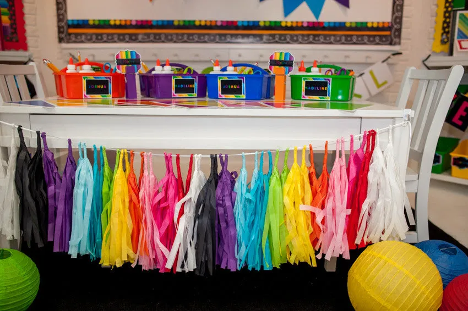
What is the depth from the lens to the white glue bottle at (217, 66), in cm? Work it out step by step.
Edges: (216, 59), (216, 73)
Real size across the line of sight ~ 6.3 cm
Size in pixels = 73 - 59 = 14 px
Focal length ~ 400 px
Distance = focal length * real size / size in pixels = 400 * 6.3 / 14 = 180.0 cm
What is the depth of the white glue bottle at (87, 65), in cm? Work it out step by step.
Edges: (79, 71), (94, 71)
Real size across the line of sight ~ 6.3 cm
Size in pixels = 94 - 79 = 15 px
Distance = focal length * real size / size in pixels = 400 * 6.3 / 15 = 168.0 cm
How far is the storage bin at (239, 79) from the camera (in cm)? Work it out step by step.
Edges: (205, 77), (274, 79)
Real size across the line of sight ~ 29.2 cm
Size in pixels = sqrt((274 - 205)**2 + (79 - 77)**2) = 69 px
Distance = focal length * real size / size in pixels = 400 * 29.2 / 69 = 169.3 cm
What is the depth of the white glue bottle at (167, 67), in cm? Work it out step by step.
Edges: (167, 58), (167, 73)
Real size across the line of sight ~ 6.4 cm
Size in pixels = 73 - 58 = 15 px
Distance = focal length * real size / size in pixels = 400 * 6.4 / 15 = 170.7 cm
